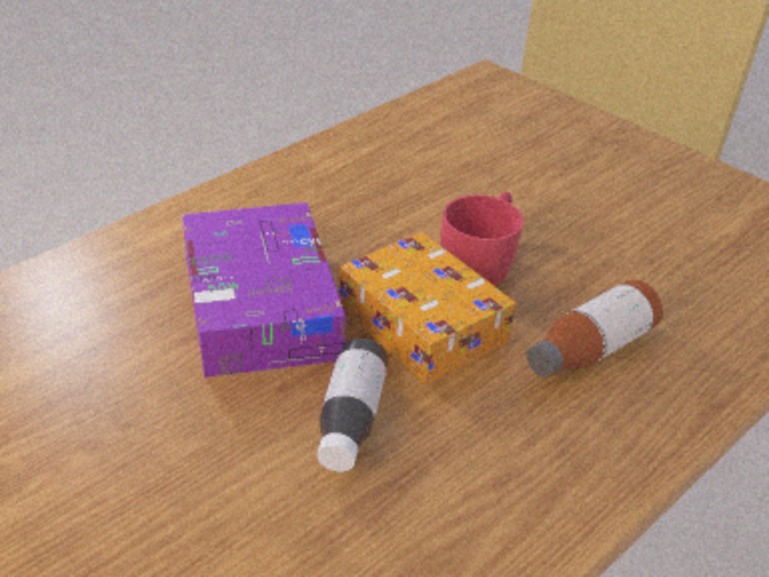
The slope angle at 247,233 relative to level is 0 deg.
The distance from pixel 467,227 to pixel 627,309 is 19.9 centimeters.
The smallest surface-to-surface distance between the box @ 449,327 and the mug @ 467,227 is 1.3 centimeters.
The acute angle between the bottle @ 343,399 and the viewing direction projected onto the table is 7 deg.
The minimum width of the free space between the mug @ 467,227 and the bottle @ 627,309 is 9.0 centimeters.
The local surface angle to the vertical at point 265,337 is 0 deg.
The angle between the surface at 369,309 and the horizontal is 89 deg.
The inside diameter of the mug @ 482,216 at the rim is 7.4 centimeters.
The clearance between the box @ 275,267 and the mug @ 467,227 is 12.5 centimeters.
